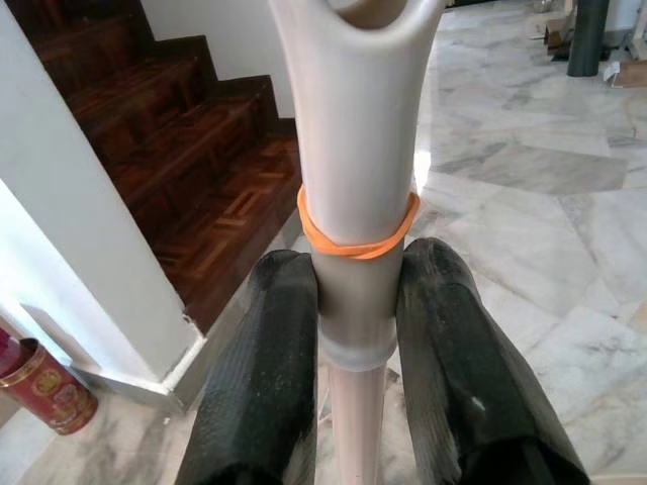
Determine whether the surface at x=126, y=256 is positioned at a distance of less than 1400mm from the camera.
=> yes
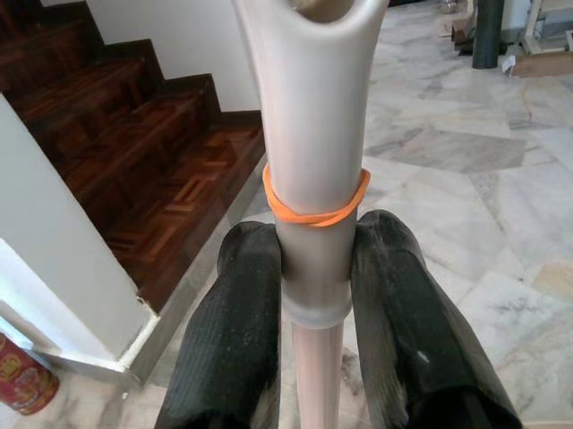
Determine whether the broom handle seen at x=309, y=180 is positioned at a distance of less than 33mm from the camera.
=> no
